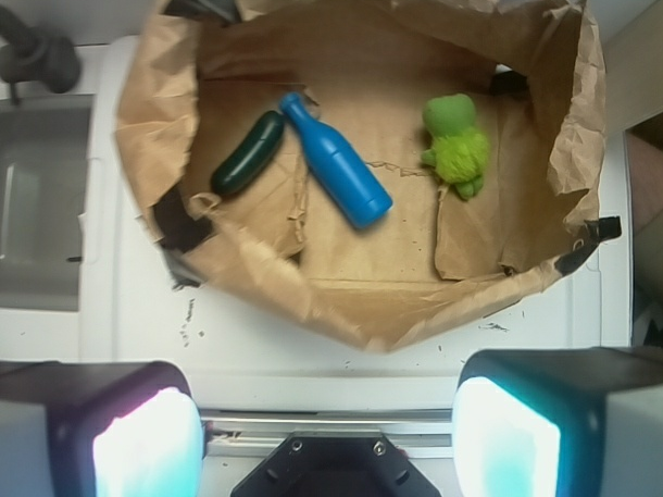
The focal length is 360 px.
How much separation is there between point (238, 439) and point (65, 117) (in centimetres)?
29.7

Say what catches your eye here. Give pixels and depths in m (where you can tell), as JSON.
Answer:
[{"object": "crumpled paper wall", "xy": [341, 308]}, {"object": "green animal", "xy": [458, 148], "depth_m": 0.254}]

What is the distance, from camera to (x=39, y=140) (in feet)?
0.903

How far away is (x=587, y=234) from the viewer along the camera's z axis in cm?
15.9

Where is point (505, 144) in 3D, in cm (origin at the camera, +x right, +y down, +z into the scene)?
(13.8, -8.2, 28.5)

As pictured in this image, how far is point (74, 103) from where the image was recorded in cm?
27.9

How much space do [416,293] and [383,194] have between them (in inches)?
3.08

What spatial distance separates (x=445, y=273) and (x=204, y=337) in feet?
0.612

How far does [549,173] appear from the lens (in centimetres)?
19.3

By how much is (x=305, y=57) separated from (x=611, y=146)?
0.899ft

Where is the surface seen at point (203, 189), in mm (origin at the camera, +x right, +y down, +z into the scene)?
(-98, -45, 272)

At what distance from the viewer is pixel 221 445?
10.12 inches

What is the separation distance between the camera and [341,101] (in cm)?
28.9

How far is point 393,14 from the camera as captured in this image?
228mm

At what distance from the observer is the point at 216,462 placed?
0.257m
